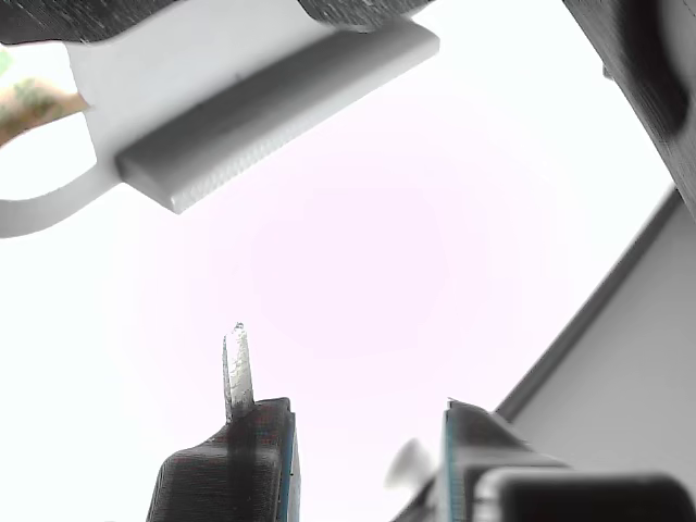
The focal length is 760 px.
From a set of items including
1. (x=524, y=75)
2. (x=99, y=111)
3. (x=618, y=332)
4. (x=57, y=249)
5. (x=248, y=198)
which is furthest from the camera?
(x=618, y=332)

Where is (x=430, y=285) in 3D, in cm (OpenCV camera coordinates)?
(3.6, 0.4, 39.0)

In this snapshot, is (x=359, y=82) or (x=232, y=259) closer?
(x=359, y=82)

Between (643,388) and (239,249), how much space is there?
59.1 cm

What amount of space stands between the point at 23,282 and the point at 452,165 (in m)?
0.22

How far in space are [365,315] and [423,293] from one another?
0.05 m

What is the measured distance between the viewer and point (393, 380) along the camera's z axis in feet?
1.33

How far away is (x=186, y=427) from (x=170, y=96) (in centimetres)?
15.5

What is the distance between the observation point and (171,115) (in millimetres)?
160

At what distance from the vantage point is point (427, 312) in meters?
0.40

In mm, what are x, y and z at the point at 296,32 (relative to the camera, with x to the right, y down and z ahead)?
(-16, -61, 177)

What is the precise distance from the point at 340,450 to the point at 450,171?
160 millimetres

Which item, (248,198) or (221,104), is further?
(248,198)

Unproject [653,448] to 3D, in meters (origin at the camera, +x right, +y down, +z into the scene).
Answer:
(0.299, 0.174, 0.692)

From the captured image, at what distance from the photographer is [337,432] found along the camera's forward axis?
15.12 inches

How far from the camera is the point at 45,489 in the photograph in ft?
0.74

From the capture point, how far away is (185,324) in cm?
25.2

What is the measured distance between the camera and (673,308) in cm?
78.2

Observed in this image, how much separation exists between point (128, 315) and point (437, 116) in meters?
0.17

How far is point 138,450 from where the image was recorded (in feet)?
0.84

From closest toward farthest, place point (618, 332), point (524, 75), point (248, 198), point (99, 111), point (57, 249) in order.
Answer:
point (99, 111), point (57, 249), point (248, 198), point (524, 75), point (618, 332)

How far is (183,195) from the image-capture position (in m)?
0.15

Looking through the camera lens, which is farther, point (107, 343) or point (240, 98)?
point (107, 343)
